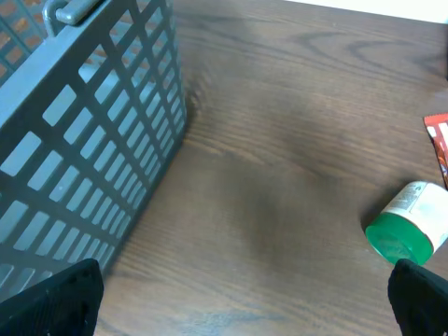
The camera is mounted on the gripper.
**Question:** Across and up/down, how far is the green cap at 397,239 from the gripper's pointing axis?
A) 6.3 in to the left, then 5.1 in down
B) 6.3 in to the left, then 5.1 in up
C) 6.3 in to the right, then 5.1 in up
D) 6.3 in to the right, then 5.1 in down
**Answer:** D) 6.3 in to the right, then 5.1 in down

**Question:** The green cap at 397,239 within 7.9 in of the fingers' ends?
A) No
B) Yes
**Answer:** A) No

